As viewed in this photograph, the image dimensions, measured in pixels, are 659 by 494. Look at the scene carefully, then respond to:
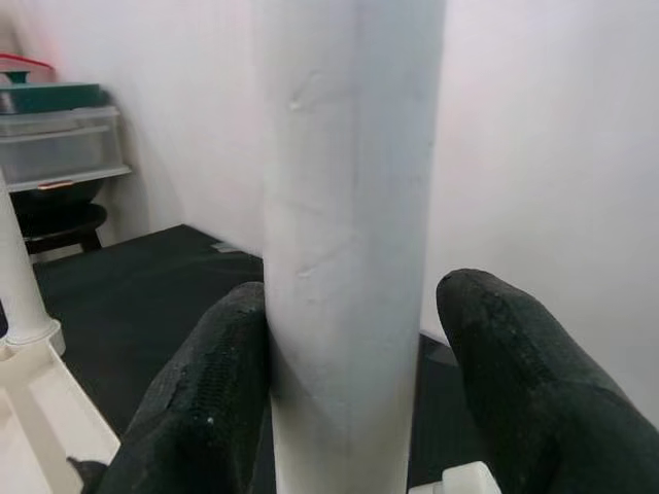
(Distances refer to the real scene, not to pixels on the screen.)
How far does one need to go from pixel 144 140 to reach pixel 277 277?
1.028 m

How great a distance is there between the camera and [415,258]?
0.076 meters

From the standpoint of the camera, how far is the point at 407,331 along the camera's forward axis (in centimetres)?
8.0

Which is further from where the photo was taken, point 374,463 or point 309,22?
point 374,463

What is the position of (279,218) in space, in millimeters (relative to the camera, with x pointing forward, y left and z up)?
(73, 8, 5)

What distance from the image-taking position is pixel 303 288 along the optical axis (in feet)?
0.242

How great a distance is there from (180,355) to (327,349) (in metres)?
0.025

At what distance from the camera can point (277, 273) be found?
0.253 ft

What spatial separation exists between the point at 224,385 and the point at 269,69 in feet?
0.165

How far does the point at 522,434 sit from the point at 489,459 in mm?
12

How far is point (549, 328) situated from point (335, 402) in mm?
40

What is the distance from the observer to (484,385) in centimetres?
7.2

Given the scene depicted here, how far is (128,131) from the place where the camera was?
102.0 centimetres

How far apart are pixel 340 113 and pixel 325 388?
0.049 meters

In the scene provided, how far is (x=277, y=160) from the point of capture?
0.071 m

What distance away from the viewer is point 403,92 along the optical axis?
64 millimetres

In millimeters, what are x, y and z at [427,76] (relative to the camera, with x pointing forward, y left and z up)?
(67, -16, 27)

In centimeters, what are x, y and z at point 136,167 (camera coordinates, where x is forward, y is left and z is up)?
(105.4, 48.0, 19.7)

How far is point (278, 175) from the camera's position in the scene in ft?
0.234

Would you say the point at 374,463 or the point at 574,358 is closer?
the point at 574,358
